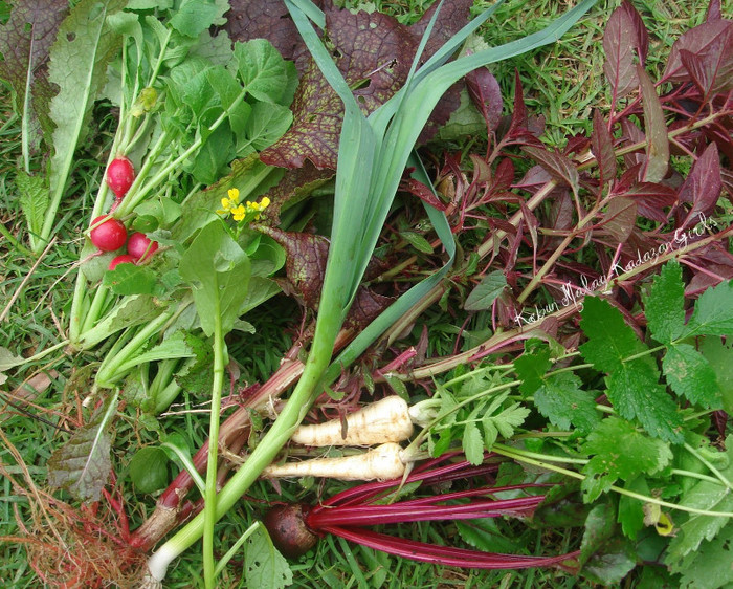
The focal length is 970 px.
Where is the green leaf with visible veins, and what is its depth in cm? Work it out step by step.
Position in the image: (628, 373)
Endpoints: (585, 301), (674, 442)
Apparent size = sqrt((674 - 585)^2 + (442 - 301)^2) = 167 px
Real size: about 12.5 cm
Depth = focal length * real size / apparent size = 970 * 12.5 / 167 = 72.6 cm
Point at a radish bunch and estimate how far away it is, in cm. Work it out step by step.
Position in the image: (115, 227)
Endpoints: (115, 157), (124, 262)
Apparent size = sqrt((124 - 115)^2 + (262 - 157)^2) = 105 px
Real size: about 8.9 cm
Depth = focal length * real size / apparent size = 970 * 8.9 / 105 = 82.2 cm
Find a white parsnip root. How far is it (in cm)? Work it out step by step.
Position in the image: (347, 465)
Endpoints: (262, 473), (402, 461)
Apparent size = sqrt((402 - 262)^2 + (473 - 461)^2) = 141 px
Real size: about 11.7 cm
Depth = focal length * real size / apparent size = 970 * 11.7 / 141 = 80.5 cm
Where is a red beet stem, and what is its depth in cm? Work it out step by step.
Position in the image: (441, 551)
Endpoints: (321, 530), (573, 558)
Apparent size = sqrt((573 - 321)^2 + (558 - 530)^2) = 254 px
Real size: about 20.6 cm
Depth = focal length * real size / apparent size = 970 * 20.6 / 254 = 78.7 cm
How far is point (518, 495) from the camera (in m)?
0.775
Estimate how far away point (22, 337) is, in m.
0.848
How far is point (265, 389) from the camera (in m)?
0.813
